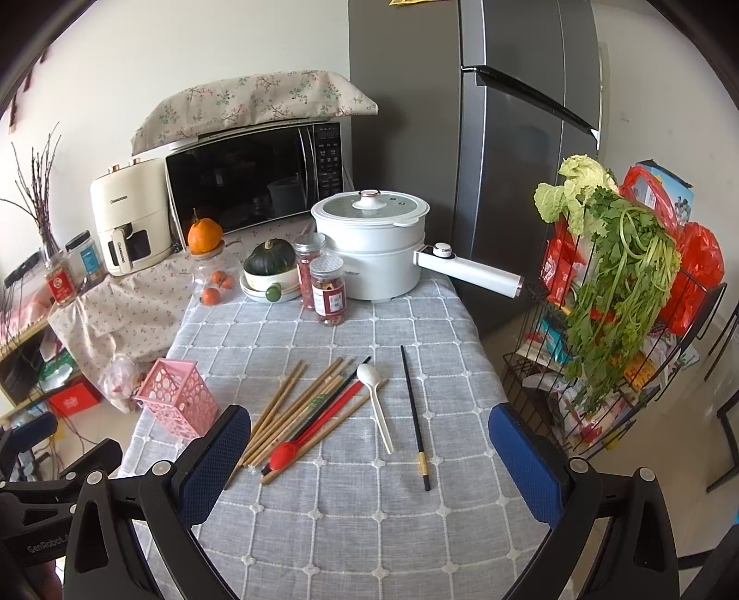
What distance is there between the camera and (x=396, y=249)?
49.0 centimetres

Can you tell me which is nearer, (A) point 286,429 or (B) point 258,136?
(A) point 286,429

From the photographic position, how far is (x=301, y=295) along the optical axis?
1.940 feet

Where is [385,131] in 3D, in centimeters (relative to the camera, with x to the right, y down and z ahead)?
(4.2, -57.8, 70.7)

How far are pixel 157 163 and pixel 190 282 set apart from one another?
351mm

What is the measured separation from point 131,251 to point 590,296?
0.91m

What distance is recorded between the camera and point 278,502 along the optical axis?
0.27 metres

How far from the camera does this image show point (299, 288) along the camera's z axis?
56.1cm

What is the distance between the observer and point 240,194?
0.58 metres

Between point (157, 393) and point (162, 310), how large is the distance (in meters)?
0.46

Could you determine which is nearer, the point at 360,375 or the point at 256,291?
the point at 360,375

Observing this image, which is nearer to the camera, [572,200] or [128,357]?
[572,200]

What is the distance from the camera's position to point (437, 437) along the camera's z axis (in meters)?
0.34

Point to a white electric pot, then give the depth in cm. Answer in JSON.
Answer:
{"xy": [370, 240], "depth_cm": 46.9}

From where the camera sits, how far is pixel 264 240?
706mm

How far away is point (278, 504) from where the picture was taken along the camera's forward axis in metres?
0.27

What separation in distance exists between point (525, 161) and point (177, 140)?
811mm

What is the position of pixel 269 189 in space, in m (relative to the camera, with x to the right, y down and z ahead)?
(-0.252, -0.333, 0.610)
